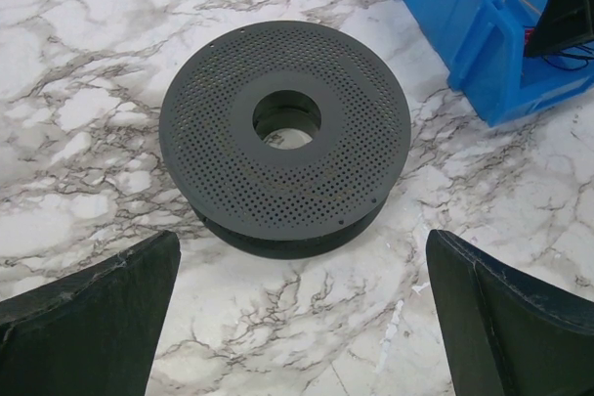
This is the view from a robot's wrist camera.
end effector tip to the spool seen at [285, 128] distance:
0.270 metres
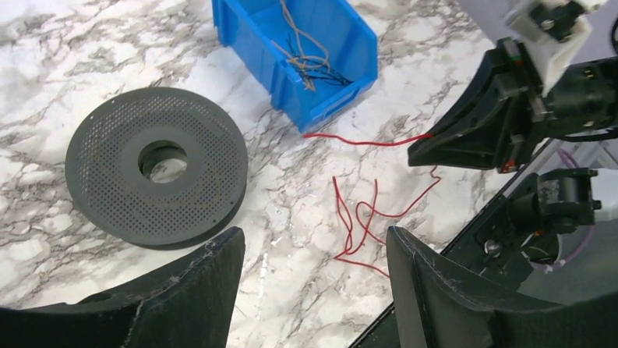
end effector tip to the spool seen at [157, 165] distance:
0.387 metres
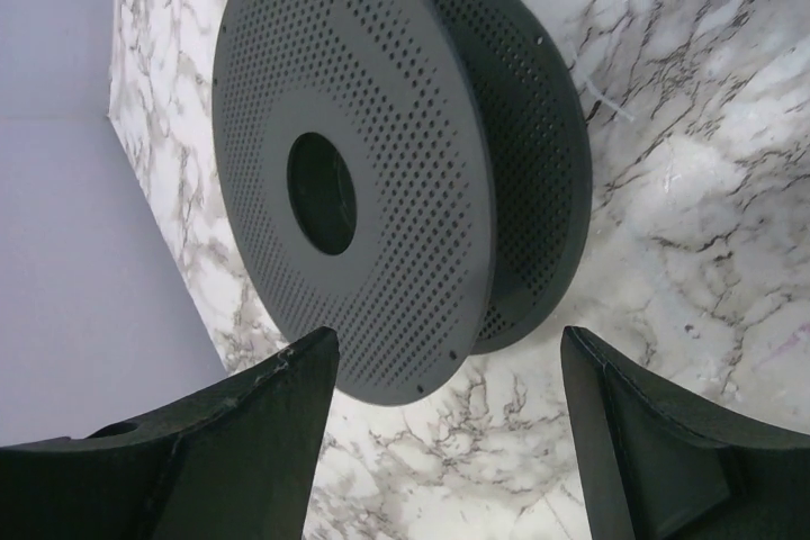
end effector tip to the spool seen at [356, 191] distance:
0.080 metres
